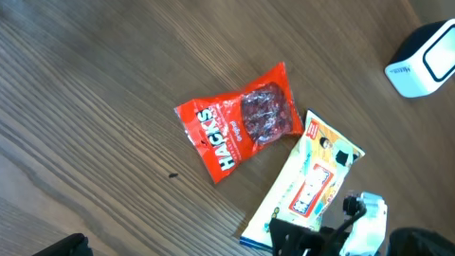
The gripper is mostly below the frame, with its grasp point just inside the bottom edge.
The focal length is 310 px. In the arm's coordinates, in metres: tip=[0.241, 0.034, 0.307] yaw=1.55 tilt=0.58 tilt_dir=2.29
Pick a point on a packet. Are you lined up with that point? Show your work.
Packet: at (236, 121)
Going straight down, the gripper lands at: (133, 148)
Offset right in the image ≈ 0.127 m
Offset up in the image ≈ 0.035 m
Image right, in the arm's axes = (cos(yaw), sin(yaw)) = (cos(1.55), sin(1.55)) = (0.021, 1.000)
Image up, in the arm's axes = (-sin(yaw), cos(yaw)) = (-1.000, 0.021)
Move = offset right · image right + offset up · image up = 0.127 · (0.021, 1.000) + 0.035 · (-1.000, 0.021) = (-0.032, 0.128) m
Target = tip + move = (0.241, 0.034) + (-0.032, 0.128) = (0.209, 0.162) m
Distance to move = √((-0.032)² + 0.128²) = 0.132 m
Lined up (within 0.02 m)? 0.132 ≥ 0.02, so no
